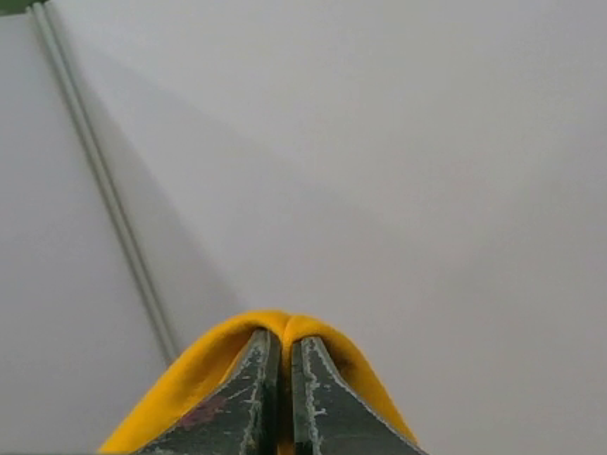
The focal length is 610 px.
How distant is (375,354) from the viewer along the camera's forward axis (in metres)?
1.003

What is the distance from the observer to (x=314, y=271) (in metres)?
1.005

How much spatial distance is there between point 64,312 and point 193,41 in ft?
1.719

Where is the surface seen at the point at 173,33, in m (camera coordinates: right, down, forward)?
(-0.206, -0.308, 0.979)

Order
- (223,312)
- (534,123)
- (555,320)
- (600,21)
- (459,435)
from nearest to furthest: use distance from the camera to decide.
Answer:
(600,21) → (534,123) → (555,320) → (459,435) → (223,312)

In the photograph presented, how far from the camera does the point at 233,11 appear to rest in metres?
0.911

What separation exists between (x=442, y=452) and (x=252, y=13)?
0.760 meters

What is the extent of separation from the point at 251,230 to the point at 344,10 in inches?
15.51

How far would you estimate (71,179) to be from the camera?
3.687 feet

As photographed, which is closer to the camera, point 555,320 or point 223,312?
point 555,320

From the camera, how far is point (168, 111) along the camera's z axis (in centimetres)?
104.3

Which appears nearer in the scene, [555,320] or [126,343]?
[555,320]

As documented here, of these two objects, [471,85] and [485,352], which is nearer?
[471,85]

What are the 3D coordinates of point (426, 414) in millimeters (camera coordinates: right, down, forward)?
(202, 309, 992)

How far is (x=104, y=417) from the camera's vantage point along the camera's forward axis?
44.55 inches

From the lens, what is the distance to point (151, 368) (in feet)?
4.040

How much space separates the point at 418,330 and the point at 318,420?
885mm

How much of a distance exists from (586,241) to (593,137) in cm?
13.4

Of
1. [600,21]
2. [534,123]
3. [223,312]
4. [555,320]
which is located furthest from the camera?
[223,312]

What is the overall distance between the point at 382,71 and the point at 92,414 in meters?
0.797

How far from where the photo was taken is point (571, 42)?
0.695 meters

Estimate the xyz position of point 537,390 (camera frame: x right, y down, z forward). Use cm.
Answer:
(34.0, 23.8, 87.3)

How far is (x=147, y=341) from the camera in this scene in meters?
1.228
